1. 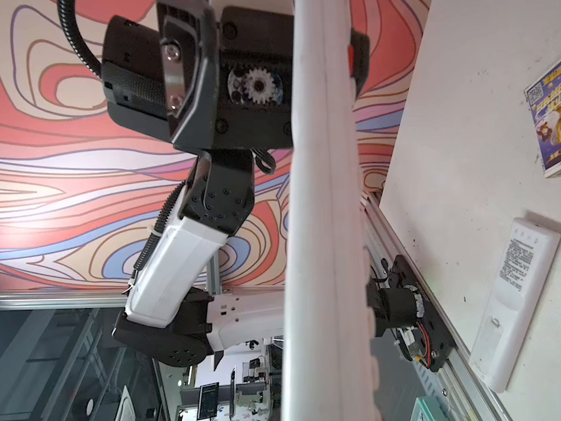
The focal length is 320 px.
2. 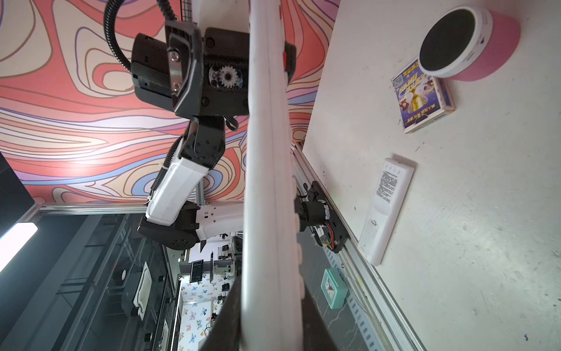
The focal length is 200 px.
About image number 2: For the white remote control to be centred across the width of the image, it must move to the left.
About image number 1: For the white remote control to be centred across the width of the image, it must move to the left.
